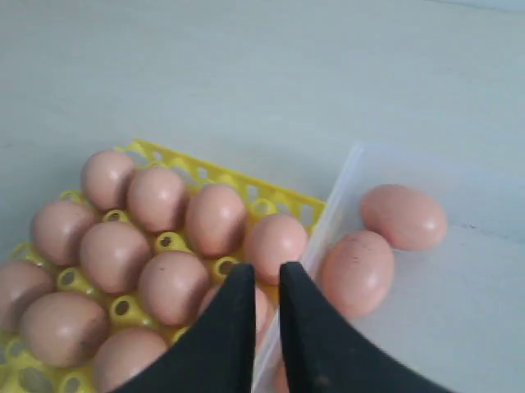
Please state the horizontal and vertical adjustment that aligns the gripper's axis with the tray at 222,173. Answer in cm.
left: 2.9 / down: 3.1
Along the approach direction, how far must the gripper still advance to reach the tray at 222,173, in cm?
19.4
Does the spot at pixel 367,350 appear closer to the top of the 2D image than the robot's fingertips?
no
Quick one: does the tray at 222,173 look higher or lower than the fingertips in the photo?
higher
